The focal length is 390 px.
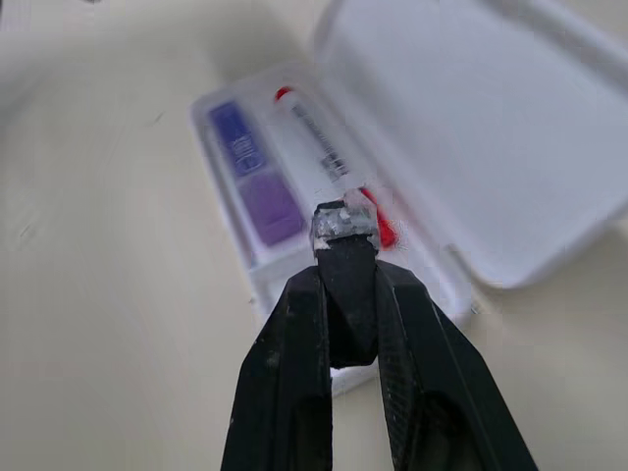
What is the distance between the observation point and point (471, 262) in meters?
0.177

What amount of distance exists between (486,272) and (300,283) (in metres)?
0.120

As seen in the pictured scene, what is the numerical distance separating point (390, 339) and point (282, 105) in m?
0.206

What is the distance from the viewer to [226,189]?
21.9 cm

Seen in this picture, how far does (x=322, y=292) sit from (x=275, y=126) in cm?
18.5

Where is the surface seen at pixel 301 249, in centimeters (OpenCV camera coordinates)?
(-0.3, 0.8, 20.0)

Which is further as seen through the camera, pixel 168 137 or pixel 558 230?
pixel 168 137

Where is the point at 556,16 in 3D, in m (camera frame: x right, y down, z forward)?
(0.088, -0.077, 0.134)

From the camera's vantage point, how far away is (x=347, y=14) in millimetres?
231

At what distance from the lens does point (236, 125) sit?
0.236 meters

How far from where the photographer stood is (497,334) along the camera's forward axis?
16.9 centimetres

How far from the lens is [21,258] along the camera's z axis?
229 millimetres

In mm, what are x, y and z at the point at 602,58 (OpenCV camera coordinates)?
(98, -58, 126)

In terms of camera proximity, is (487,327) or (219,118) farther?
(219,118)

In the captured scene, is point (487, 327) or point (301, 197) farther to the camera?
point (301, 197)

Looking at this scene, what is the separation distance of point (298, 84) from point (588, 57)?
17.0 cm

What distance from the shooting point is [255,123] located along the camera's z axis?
0.242m

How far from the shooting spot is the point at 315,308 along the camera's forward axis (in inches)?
2.91

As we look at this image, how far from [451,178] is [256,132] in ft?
0.387

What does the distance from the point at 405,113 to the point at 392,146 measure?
0.018 meters

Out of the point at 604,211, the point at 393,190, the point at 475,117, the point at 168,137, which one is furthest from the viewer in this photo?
the point at 168,137

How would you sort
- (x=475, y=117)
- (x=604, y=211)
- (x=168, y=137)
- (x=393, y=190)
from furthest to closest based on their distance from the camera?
(x=168, y=137) → (x=393, y=190) → (x=475, y=117) → (x=604, y=211)

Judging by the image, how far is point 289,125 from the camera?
24.0 cm
